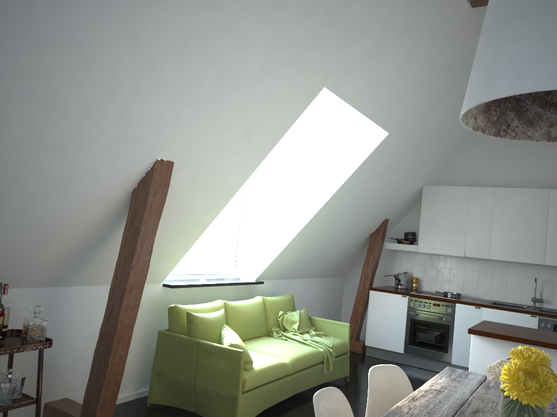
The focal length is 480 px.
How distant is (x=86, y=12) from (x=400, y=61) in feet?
8.52

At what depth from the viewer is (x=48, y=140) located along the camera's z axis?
245 centimetres

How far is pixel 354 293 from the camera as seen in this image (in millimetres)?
7379

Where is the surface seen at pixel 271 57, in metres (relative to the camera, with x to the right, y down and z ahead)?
(-0.05, -0.93, 2.99)

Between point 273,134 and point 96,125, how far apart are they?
1392 mm

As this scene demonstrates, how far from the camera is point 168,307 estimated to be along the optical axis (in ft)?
13.0

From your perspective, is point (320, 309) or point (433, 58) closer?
point (433, 58)

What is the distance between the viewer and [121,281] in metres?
3.06

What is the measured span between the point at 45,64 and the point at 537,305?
611cm

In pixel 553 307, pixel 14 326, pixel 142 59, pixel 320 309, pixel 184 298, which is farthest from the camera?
pixel 320 309

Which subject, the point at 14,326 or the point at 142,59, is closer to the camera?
the point at 142,59

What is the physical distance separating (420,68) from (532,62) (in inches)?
114

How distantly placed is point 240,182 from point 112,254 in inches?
42.7

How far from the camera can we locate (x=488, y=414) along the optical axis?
6.79 feet

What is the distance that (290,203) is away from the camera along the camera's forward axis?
5.26m

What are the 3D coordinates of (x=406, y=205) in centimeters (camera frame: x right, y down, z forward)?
(179, -4, 675)

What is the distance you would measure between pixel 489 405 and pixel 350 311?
5.23 meters

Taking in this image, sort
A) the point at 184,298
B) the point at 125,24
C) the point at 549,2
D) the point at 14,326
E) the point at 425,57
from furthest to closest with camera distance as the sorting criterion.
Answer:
the point at 184,298, the point at 425,57, the point at 14,326, the point at 125,24, the point at 549,2

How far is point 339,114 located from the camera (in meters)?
4.24

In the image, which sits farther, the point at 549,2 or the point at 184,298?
the point at 184,298

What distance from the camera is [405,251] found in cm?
703

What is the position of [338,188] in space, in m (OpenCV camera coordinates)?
(0.62, -0.21, 4.98)

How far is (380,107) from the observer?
4.28 metres
